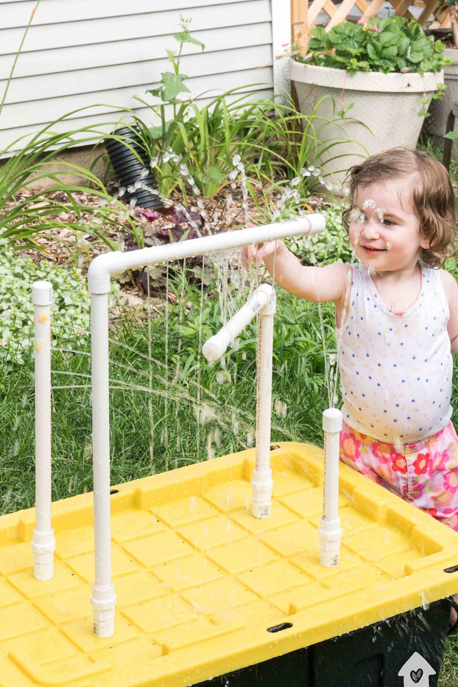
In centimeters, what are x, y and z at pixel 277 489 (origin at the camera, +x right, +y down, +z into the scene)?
(11, 34, 393)

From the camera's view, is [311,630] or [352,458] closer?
[311,630]

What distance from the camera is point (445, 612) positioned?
334 centimetres

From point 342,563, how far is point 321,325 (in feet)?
5.57

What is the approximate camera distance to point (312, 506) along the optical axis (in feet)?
12.6

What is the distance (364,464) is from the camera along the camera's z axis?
402cm

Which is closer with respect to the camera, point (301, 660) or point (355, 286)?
point (301, 660)

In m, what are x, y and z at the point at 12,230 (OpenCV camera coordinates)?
(-0.86, -0.45, 6.68)

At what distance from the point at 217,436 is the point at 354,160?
4290 mm

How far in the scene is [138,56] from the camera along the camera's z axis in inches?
343

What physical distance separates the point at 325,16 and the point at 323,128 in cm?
192

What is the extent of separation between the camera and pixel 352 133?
359 inches

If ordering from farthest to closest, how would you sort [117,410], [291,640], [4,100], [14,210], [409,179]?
[4,100], [14,210], [117,410], [409,179], [291,640]

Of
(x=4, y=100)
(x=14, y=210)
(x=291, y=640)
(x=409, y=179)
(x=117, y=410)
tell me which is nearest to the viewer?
(x=291, y=640)

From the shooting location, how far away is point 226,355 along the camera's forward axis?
18.4 feet

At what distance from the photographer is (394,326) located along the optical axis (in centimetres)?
382

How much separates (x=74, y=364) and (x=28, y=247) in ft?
4.57

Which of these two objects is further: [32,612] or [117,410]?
[117,410]

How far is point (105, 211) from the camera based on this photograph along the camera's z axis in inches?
286

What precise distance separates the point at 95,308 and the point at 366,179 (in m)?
1.25

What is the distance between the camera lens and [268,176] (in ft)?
29.3

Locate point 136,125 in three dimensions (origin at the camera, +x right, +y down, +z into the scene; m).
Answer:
(-0.49, -1.15, 8.80)

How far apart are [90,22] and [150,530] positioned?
17.1 ft
